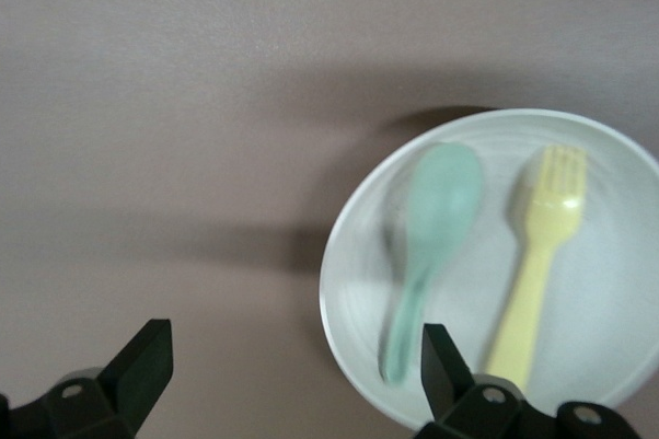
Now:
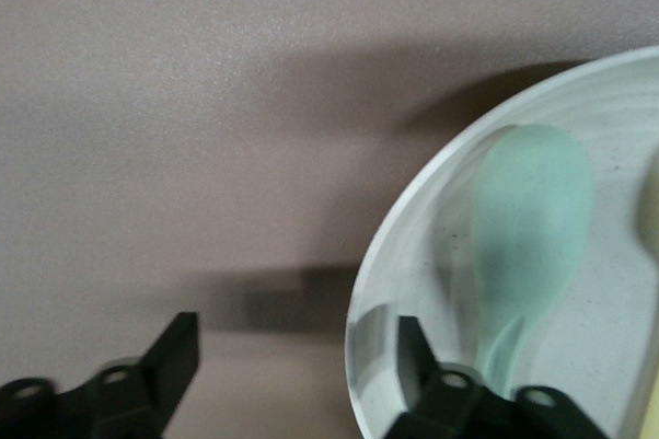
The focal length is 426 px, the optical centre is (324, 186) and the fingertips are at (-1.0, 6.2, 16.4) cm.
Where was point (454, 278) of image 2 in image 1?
[394, 235]
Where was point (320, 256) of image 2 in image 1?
[307, 213]
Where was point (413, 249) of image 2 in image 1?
[370, 214]
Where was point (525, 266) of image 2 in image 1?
[437, 229]
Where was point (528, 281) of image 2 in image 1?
[437, 242]
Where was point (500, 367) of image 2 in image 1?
[416, 293]
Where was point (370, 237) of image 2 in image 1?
[343, 203]
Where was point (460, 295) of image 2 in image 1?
[396, 246]
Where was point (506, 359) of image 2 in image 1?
[420, 288]
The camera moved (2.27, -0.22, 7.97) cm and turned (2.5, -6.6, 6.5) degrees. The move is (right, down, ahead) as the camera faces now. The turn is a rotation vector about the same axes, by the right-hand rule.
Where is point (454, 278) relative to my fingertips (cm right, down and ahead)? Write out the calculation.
Match in image 1: (394, 235)
Lens distortion: small
Corrected for the turn = (394, 235) rotated by (-2.5, 6.6, -6.5) degrees = (452, 244)
Disparity in y = 244 - 278 = -34 px
Pixels from centre = 244 - 186 = 58 px
Depth = (focal length × move down - pixels from centre × move ahead) / disparity = (426 × (-0.22) - 58 × 7.97) / (-34) = (-93.72 - 462.26) / (-34) = -555.98 / (-34) = 16.4 cm
Right of the camera = (x - centre x) × depth / focal length = (454 - 324) × 16.4 / 426 = 5.0 cm
Down from the camera = (y - centre y) × depth / focal length = (278 - 186) × 16.4 / 426 = 3.5 cm
Offset = (right, down, depth) - fingertips = (5.0, 3.5, 16.4) - (-1.0, 6.2, 16.4) = (6.0, -2.7, 0.0) cm
Between the fingers? no
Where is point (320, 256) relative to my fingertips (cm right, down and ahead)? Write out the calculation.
Match in image 1: (307, 213)
Lens distortion: small
Corrected for the turn = (307, 213) rotated by (-2.5, 6.6, -6.5) degrees = (360, 231)
Disparity in x = 360 - 320 = 40 px
Pixels from centre = 360 - 324 = 36 px
Depth = (focal length × move right - pixels from centre × move ahead) / disparity = (426 × 2.27 - 36 × 7.97) / 40 = (967.02 - 286.92) / 40 = 680.1 / 40 = 17.0 cm
Right of the camera = (x - centre x) × depth / focal length = (320 - 324) × 17.0 / 426 = -0.2 cm
Down from the camera = (y - centre y) × depth / focal length = (256 - 186) × 17.0 / 426 = 2.8 cm
Offset = (right, down, depth) - fingertips = (-0.2, 2.8, 17.0) - (-1.0, 6.2, 16.4) = (0.8, -3.4, 0.6) cm
Between the fingers? no
